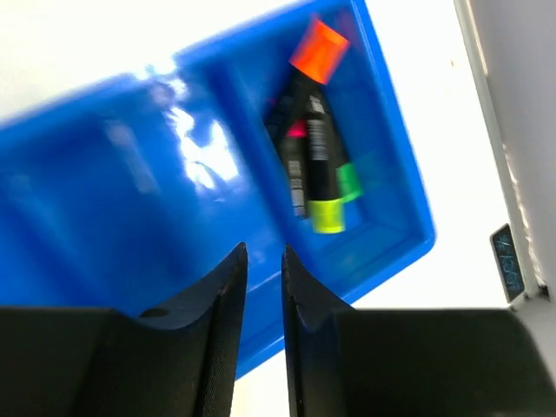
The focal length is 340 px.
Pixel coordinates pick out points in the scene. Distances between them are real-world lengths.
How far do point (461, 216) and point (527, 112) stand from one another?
133mm

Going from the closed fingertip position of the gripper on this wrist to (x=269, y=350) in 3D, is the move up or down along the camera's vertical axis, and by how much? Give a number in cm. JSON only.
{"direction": "down", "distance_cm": 7.8}

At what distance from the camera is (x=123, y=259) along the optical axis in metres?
0.269

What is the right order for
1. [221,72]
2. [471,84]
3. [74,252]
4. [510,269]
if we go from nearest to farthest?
[221,72], [74,252], [471,84], [510,269]

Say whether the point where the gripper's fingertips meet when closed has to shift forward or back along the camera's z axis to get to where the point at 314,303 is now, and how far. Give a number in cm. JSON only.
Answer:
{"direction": "back", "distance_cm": 6.5}

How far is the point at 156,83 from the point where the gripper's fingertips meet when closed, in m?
0.110

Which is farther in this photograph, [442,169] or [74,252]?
[442,169]

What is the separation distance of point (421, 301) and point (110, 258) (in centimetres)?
32.9

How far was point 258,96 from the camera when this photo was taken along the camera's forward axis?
274 mm

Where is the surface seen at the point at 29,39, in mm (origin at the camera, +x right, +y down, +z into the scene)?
(-166, -117, 225)

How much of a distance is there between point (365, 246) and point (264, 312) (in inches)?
4.07

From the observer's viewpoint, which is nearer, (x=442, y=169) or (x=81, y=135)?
(x=81, y=135)

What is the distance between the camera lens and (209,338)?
0.281 ft

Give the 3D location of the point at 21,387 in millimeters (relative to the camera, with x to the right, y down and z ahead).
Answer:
(-22, 15, 29)

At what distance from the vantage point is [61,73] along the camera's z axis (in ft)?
0.769

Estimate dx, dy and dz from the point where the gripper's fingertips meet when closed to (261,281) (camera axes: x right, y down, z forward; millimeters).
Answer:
(-9, 46, 162)

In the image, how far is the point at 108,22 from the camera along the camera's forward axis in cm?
23.8

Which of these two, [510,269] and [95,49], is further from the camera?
[510,269]

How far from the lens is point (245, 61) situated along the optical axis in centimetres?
24.4

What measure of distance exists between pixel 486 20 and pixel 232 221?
33.9 cm

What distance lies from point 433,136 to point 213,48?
10.11 inches

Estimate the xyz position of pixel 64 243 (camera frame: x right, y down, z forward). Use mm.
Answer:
(-160, 22, 252)

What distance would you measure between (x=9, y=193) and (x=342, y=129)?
0.834 ft

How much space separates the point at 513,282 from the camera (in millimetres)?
440

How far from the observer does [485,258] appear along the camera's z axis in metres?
0.412

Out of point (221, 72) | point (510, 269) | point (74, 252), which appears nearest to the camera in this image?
point (221, 72)

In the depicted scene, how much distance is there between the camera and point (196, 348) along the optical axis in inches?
2.86
